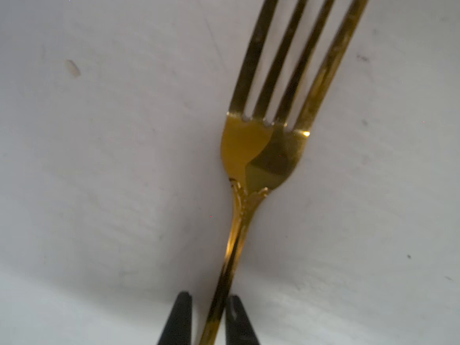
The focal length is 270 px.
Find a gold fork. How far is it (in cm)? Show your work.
Pixel: (261, 151)
Endpoints: (222, 137), (294, 167)
Size in the image = √((294 - 222)² + (167 - 137)²) = 78 px
Real size ≈ 2.5 cm
Depth = focal length · real size / size in the image = 270 · 2.5 / 78 = 8.7 cm
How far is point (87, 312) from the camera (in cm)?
10.3
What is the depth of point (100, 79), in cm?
8.7
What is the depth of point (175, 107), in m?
0.09
